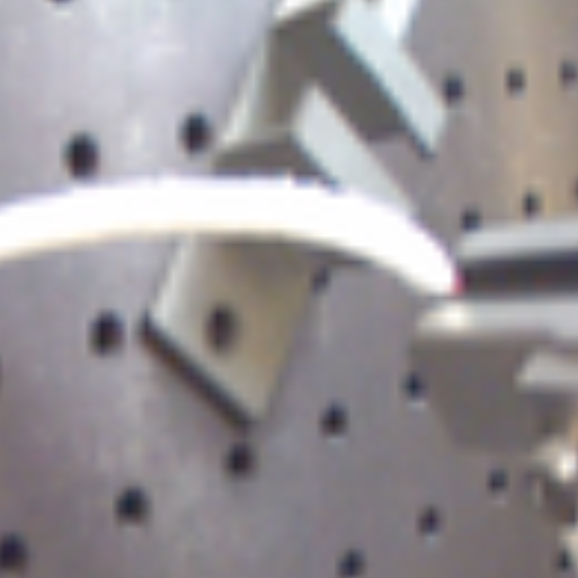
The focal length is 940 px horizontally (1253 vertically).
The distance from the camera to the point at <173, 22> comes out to 174mm.
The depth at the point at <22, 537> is 153mm.
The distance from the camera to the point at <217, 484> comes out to 177mm.
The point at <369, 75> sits 168mm from the camera.
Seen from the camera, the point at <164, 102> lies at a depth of 172mm.
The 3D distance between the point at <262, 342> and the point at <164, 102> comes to 39mm.
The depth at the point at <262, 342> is 180mm.
